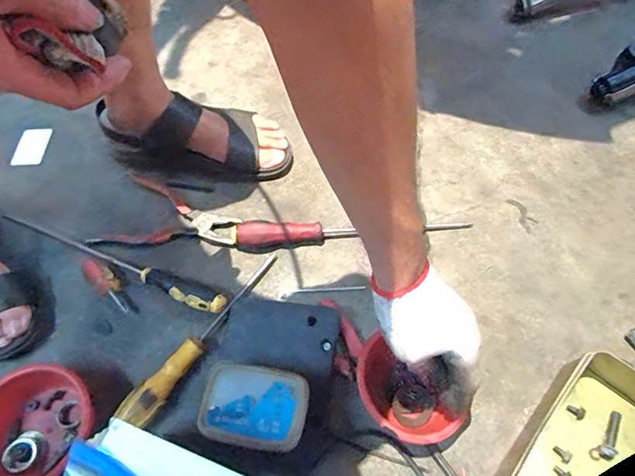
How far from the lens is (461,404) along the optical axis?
0.40 meters

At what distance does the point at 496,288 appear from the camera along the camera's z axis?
534 millimetres

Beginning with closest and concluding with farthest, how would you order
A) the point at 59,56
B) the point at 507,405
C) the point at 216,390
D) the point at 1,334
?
the point at 59,56 → the point at 216,390 → the point at 507,405 → the point at 1,334

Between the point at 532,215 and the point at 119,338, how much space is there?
552 millimetres

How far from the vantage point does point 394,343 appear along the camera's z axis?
36.1cm

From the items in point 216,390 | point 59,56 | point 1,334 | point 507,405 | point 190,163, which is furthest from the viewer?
point 190,163

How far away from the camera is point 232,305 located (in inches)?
20.36

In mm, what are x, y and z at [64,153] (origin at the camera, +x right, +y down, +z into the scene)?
(-376, -127, 678)

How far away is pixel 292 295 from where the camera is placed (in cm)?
54.0

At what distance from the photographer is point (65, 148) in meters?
0.68

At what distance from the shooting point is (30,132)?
710 millimetres

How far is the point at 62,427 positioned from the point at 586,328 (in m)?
0.60

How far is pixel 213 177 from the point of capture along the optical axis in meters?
0.62

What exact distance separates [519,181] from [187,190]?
472 millimetres

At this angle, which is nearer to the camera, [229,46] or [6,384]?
[6,384]

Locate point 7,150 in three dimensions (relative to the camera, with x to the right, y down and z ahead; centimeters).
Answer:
(-47.0, -13.3, 69.5)

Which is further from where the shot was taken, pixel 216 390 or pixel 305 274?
pixel 305 274

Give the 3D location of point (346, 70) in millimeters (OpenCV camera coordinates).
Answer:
(16, -88, 227)

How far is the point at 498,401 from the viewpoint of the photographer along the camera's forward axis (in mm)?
468

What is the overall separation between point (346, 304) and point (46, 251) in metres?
0.40

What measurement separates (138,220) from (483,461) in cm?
51.6

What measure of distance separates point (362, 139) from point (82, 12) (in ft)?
0.60

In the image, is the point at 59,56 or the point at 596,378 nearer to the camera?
the point at 59,56
